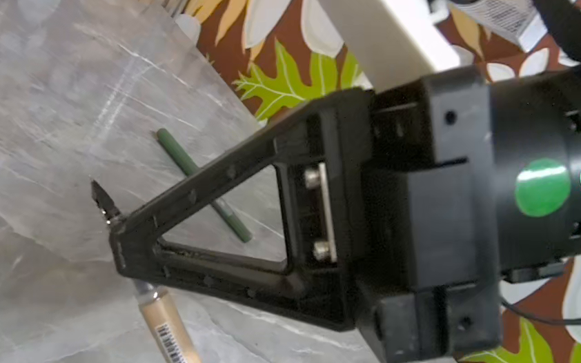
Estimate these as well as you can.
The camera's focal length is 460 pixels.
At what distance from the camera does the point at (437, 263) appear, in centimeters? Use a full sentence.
In camera coordinates, the point at (437, 263) has a depth of 11.4 centimeters.
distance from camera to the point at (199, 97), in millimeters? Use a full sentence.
The point at (199, 97) is at a depth of 618 millimeters.
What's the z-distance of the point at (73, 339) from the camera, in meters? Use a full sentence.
In this image, the depth of the point at (73, 339) is roughly 0.243 meters.
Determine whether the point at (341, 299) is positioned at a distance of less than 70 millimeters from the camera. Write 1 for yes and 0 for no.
0
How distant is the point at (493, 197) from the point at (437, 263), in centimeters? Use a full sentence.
The real-world distance between the point at (437, 263) and the point at (493, 197) is approximately 1.8 centimeters.
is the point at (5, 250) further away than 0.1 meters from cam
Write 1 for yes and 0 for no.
1
